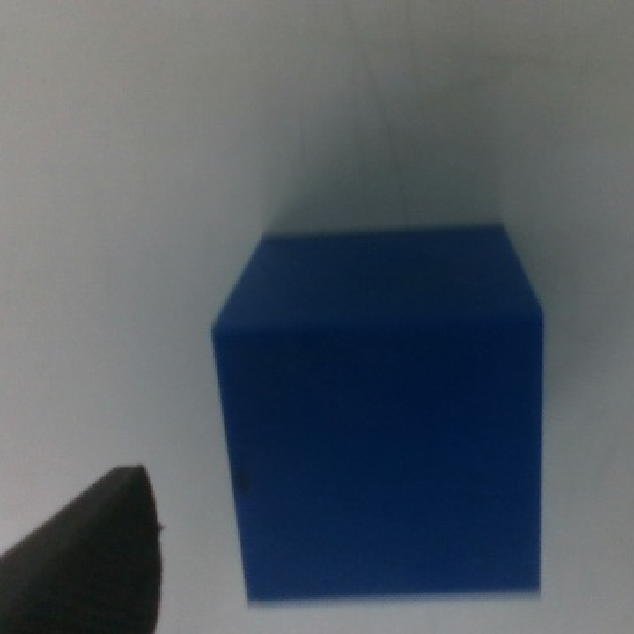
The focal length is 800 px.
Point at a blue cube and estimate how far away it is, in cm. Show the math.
Location: (379, 324)
Edge pixels: (225, 418), (540, 408)
Apparent size = sqrt((540 - 225)^2 + (418 - 408)^2) = 315 px
Physical size: about 5.1 cm
Distance from the camera = focal length * physical size / apparent size = 800 * 5.1 / 315 = 13.0 cm
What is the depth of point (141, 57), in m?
0.156
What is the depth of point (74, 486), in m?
0.191
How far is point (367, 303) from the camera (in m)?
0.130
